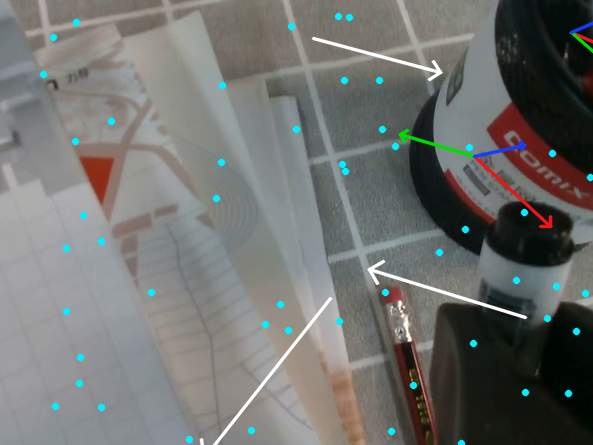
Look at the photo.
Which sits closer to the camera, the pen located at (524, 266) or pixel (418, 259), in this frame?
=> The pen located at (524, 266) is in front.
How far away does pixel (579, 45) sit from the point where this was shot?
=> 13.8 cm.
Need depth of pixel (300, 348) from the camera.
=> I'd estimate 17.6 cm.
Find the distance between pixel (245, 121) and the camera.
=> Close to 21.2 cm.
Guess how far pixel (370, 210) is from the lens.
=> It's about 21.7 cm away.
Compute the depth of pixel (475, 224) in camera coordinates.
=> 19.8 cm.
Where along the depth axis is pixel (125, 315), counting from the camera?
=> Pixel (125, 315) sits about 14.7 cm away.
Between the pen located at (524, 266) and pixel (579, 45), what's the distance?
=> They're about 6.4 cm apart.
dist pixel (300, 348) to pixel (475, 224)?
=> Looks like 7.5 cm.
